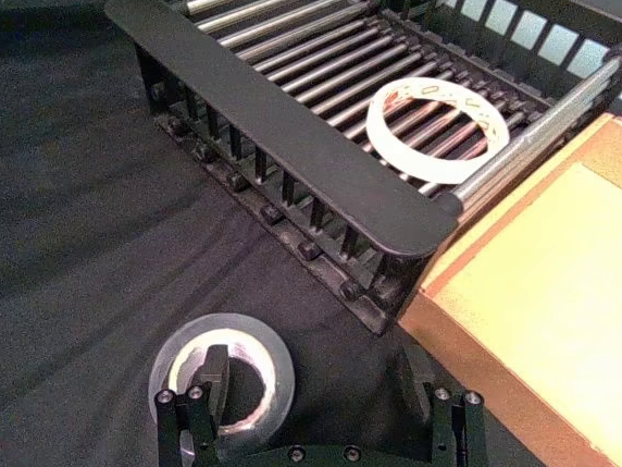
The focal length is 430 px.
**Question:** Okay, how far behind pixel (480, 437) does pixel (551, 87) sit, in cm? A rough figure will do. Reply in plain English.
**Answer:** 17cm farther.

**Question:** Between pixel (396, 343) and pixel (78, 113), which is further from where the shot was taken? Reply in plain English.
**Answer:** The more distant is pixel (78, 113).

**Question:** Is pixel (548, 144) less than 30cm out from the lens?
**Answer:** Yes.

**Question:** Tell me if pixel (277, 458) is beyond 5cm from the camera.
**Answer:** Yes.

